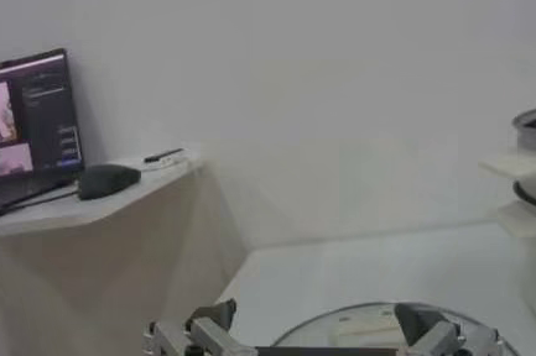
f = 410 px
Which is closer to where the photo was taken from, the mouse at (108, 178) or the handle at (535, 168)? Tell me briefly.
Depth-wise, of the mouse at (108, 178) and the handle at (535, 168), the nearer is the handle.
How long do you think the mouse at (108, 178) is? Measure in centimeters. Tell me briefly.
Measured along its longest side, the mouse at (108, 178) is about 9 centimeters.
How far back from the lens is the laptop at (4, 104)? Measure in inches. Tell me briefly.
The distance from the camera to the laptop at (4, 104) is 33 inches.
